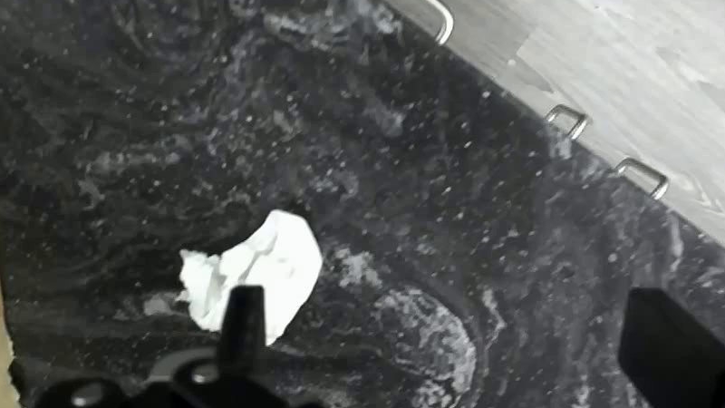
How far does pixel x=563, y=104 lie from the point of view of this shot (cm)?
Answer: 116.9 cm
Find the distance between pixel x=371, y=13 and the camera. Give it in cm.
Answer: 27.5 cm
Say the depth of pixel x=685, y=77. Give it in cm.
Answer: 114.5 cm
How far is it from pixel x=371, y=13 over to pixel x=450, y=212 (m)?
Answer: 0.090 m
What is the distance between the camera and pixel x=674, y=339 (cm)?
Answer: 14.0 cm
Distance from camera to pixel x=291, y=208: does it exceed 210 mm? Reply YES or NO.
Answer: YES
